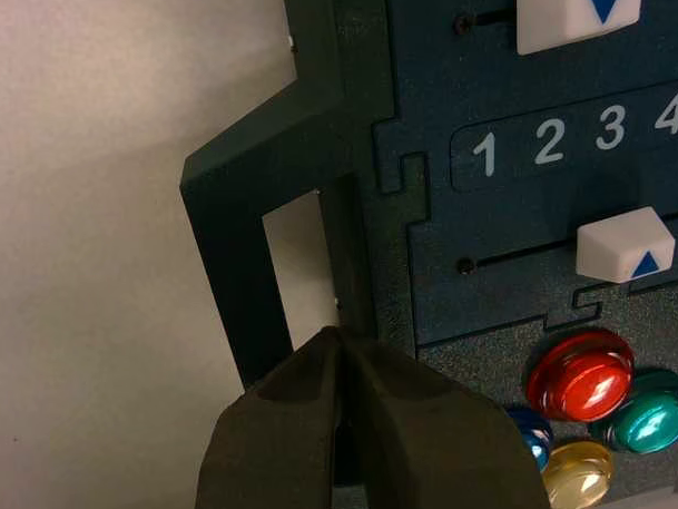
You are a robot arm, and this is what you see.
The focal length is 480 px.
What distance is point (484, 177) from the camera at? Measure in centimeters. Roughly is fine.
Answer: 11 centimeters
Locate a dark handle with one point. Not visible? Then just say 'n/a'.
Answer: (226, 241)
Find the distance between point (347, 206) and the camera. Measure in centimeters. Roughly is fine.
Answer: 12 centimeters
